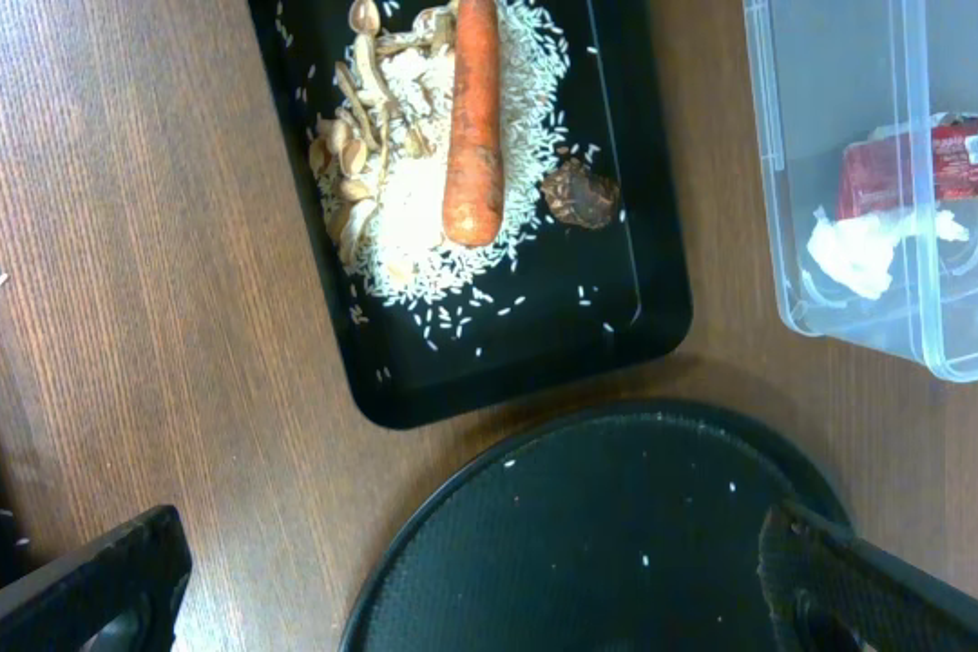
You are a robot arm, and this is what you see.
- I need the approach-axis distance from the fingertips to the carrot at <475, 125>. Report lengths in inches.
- Approximately 8.7 inches.
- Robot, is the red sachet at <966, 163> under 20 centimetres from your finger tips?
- no
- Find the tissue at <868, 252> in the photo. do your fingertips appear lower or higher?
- The fingertips are lower in the photo.
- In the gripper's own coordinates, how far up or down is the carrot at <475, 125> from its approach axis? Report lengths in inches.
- In the tool frame, the vertical correction needed to align with the carrot at <475, 125> is 1.4 inches up.
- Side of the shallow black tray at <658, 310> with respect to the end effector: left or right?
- Pretty sure it's right.
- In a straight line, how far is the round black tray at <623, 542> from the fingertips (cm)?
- About 31.0 centimetres from the round black tray at <623, 542>.
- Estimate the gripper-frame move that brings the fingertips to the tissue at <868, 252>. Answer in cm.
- The hand-frame displacement from the fingertips to the tissue at <868, 252> is 21.6 centimetres right, 3.3 centimetres down and 23.9 centimetres forward.
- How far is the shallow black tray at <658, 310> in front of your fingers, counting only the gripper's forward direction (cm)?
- Approximately 24.4 centimetres.
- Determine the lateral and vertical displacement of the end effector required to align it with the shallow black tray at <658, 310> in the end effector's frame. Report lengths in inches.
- Aligning the claw with the shallow black tray at <658, 310> in the gripper's frame takes 4.2 inches right and 2.8 inches down.
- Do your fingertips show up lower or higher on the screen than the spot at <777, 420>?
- In the frame, the fingertips appear lower than the spot at <777, 420>.
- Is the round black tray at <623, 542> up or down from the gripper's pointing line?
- To aim directly at the round black tray at <623, 542>, the end effector must shift, in its own frame, down.
